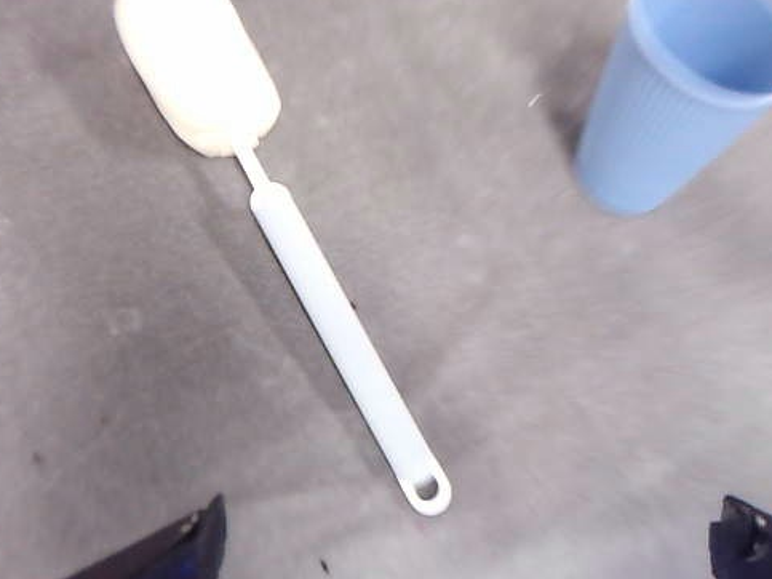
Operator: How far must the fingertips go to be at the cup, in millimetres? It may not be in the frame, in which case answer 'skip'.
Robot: around 241 mm
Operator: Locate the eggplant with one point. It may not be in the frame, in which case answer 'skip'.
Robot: skip
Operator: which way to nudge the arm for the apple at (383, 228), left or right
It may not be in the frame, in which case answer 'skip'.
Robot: skip
